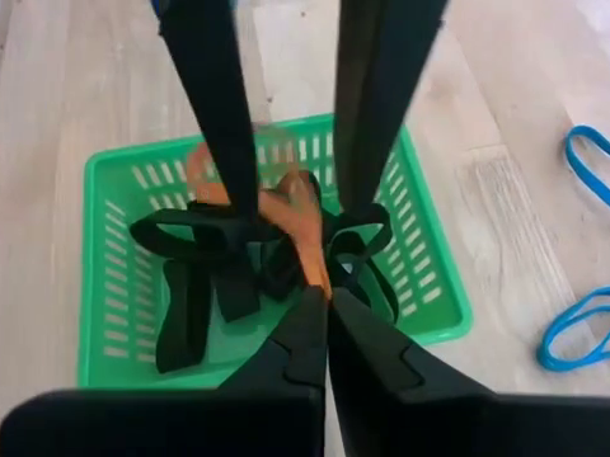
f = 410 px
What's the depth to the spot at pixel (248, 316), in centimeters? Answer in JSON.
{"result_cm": 21.3}
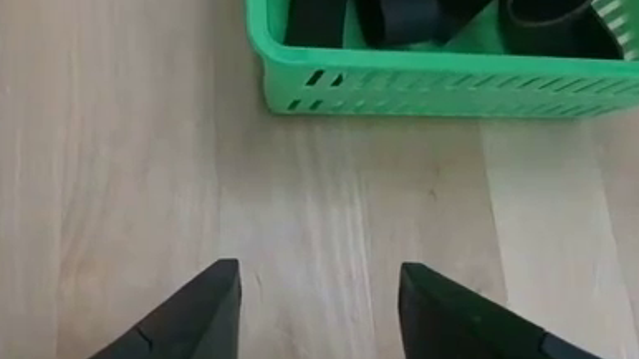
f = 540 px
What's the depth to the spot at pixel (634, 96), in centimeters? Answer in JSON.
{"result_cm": 17.6}
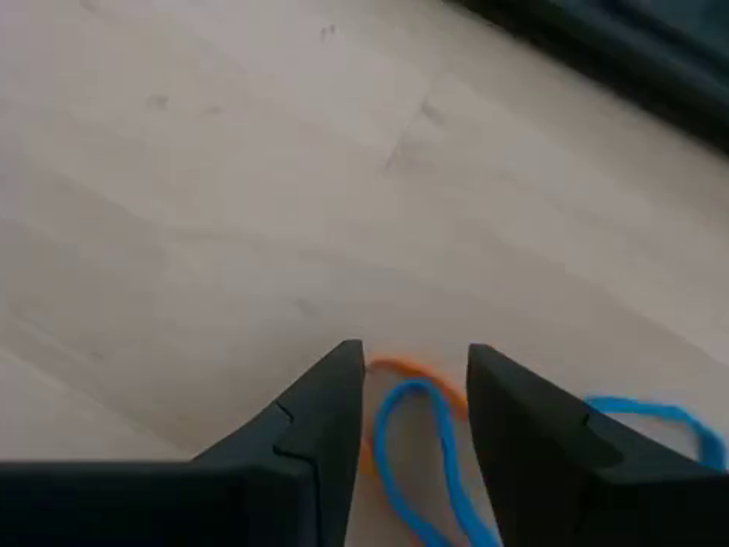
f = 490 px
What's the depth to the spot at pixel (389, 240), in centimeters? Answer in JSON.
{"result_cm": 14.2}
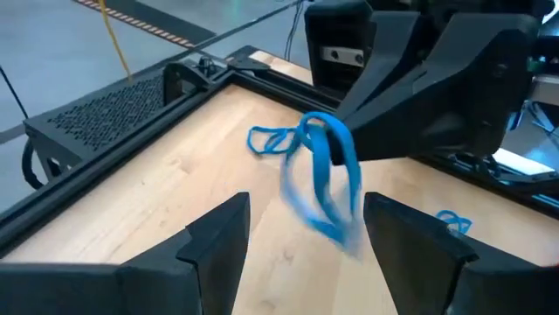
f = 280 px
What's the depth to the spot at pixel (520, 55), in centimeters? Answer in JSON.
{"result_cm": 10.0}
